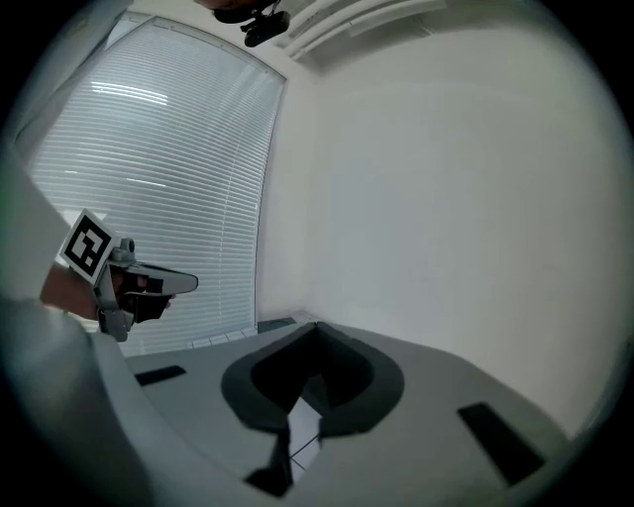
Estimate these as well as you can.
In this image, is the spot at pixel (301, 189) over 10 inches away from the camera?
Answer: yes
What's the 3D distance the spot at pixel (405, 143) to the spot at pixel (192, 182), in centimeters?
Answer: Around 89.5 centimeters.
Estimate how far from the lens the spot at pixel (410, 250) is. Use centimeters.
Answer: Roughly 50.5 centimeters.
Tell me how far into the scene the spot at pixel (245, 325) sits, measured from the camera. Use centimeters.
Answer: Looks like 60.9 centimeters.
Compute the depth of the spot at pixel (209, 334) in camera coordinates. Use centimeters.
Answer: I'd estimate 49.2 centimeters.
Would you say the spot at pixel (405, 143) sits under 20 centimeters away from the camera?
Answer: no
